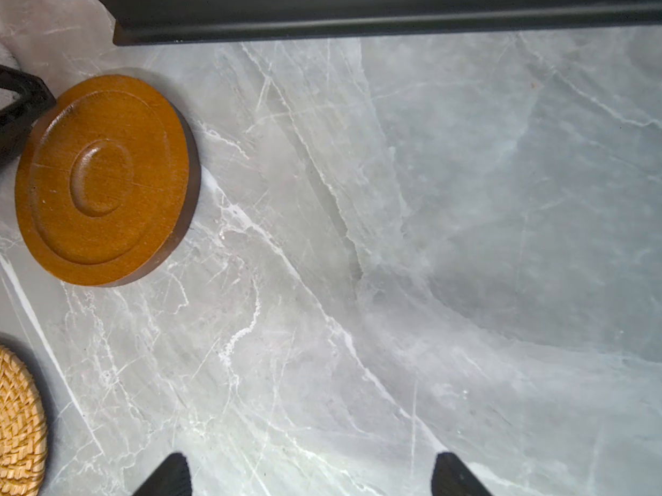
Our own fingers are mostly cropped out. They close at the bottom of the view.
> Where does the wooden coaster located at [110, 167] sit relative to the end effector, in its frame, along all three axes (cm)? Return JSON. Use signs: + is right and up and forward.
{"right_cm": -10.9, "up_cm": 4.3, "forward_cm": 14.2}
